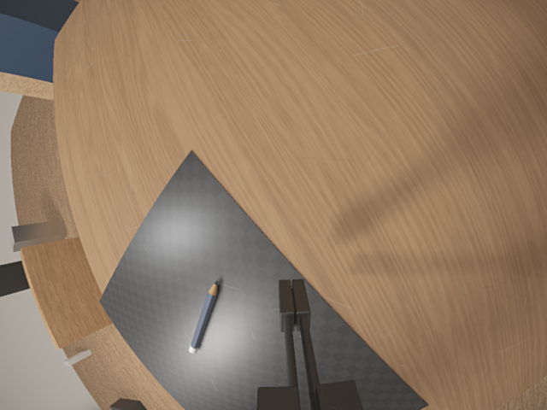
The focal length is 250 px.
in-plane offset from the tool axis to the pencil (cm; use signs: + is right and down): (-7.7, 6.7)
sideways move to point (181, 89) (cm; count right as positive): -10.0
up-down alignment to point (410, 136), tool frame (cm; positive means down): -9.8
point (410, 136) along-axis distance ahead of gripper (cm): 2.6
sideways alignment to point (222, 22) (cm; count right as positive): -6.1
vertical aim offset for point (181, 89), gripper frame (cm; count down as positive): -14.7
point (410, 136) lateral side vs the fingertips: right
